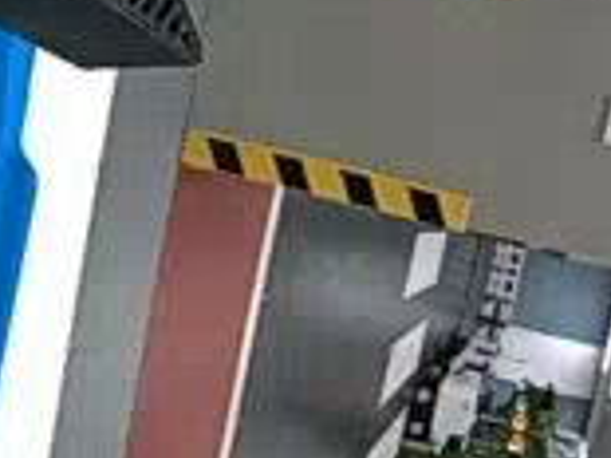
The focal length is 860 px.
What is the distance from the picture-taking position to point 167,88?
2.35 meters

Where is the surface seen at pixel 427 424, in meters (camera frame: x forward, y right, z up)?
(9.203, 1.326, -2.138)

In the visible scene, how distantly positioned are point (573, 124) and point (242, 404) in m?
2.00

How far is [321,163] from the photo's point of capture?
2.37 m

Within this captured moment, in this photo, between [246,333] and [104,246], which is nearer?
[104,246]

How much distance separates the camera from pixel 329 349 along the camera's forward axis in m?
4.84

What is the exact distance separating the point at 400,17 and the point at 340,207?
90.35 inches

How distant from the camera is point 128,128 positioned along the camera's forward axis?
2213 millimetres

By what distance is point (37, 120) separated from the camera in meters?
0.49

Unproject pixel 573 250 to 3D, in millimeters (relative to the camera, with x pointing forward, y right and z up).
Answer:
(2175, 702, -52)

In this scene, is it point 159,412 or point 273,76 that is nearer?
point 273,76

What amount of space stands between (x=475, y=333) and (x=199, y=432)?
345.95 inches

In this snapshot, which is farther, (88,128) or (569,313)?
(569,313)

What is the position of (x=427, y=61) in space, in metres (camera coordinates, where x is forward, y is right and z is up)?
(2.289, 0.327, 0.442)

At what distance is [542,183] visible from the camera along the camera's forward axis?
2200 mm

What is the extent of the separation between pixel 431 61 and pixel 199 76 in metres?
0.63

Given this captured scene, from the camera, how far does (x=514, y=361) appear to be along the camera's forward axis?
37.994 feet

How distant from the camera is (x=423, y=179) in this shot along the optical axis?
2289mm

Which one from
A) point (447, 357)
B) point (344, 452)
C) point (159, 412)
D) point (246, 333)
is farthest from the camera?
point (447, 357)

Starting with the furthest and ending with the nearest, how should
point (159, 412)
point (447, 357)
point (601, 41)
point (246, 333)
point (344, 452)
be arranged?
point (447, 357) → point (344, 452) → point (246, 333) → point (159, 412) → point (601, 41)

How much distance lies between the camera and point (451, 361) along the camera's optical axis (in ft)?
33.84

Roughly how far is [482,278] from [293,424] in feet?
25.26

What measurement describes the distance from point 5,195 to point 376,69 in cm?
203.9
